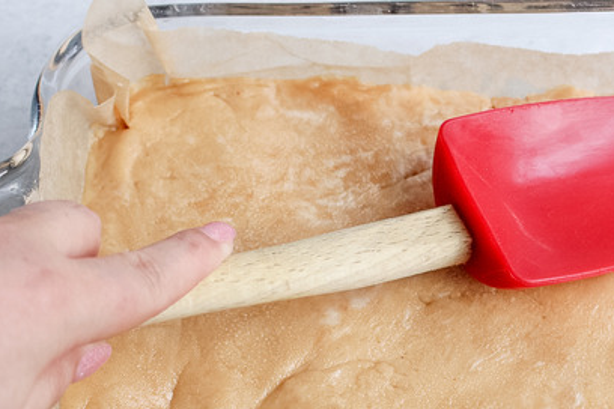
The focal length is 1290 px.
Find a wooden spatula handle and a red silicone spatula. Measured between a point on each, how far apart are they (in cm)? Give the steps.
Wooden spatula handle: pixel (330, 263), depth ≈ 34.6 cm
Red silicone spatula: pixel (516, 205), depth ≈ 37.0 cm
Offset across the image ≈ 5.4 cm
Depth offset = 37.0 - 34.6 = 2.4 cm
Distance = sqrt(offset across the image^2 + depth offset^2) = sqrt(5.4^2 + 2.4^2) = 5.9 cm
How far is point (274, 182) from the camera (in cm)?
38.2
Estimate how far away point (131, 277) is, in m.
0.291
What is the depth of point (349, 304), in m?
0.370
